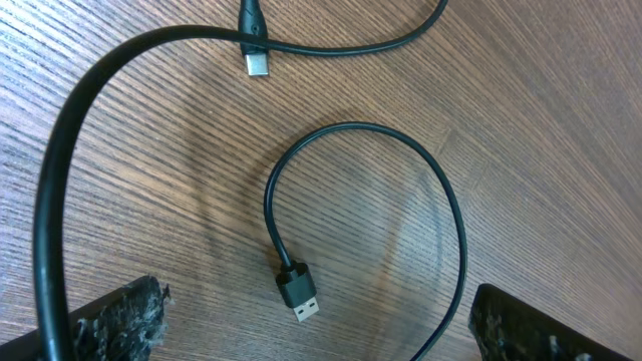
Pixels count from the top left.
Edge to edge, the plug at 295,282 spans 0.015 meters.
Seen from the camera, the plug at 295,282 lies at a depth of 0.142 meters.
